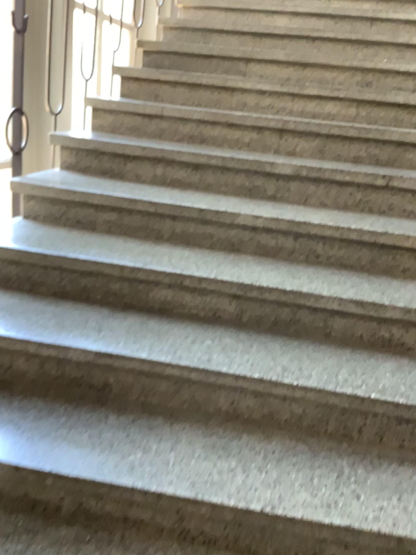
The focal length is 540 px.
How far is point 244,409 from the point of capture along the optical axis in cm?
151

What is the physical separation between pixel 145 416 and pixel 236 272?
1.84 feet

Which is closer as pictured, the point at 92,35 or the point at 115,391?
the point at 115,391

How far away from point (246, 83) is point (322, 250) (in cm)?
127

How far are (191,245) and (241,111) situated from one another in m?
0.95

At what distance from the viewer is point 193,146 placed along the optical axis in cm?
245

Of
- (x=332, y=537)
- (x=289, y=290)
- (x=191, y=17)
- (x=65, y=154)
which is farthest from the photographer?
(x=191, y=17)

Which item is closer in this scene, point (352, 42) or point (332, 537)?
point (332, 537)

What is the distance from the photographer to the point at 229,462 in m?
1.38

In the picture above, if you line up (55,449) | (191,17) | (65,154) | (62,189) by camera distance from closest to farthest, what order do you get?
(55,449) → (62,189) → (65,154) → (191,17)

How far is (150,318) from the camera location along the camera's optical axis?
1.80m

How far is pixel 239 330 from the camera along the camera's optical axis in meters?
1.77

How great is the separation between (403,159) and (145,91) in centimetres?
139

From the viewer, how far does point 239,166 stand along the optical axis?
2236 mm

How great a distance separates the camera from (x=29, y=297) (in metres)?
1.84

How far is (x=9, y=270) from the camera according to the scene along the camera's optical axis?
1.85 metres

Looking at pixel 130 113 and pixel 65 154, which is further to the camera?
pixel 130 113

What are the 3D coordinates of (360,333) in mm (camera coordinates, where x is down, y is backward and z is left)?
(174, -1707, -477)

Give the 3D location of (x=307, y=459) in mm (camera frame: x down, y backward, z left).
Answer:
(464, -1408, -254)

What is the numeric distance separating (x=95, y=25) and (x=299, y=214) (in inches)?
60.8

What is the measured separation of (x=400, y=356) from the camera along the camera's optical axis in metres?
1.67

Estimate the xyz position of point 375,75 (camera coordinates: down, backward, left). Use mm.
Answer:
(-1073, -2842, -891)

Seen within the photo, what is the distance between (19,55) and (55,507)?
1607 millimetres
